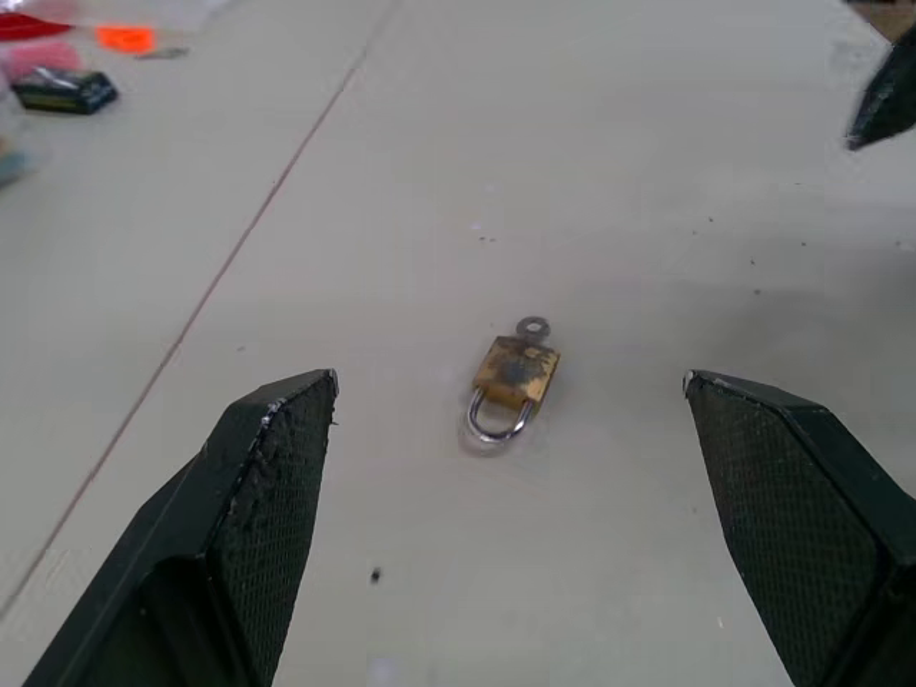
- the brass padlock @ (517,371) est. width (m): 0.023
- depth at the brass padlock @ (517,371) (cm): 18.2
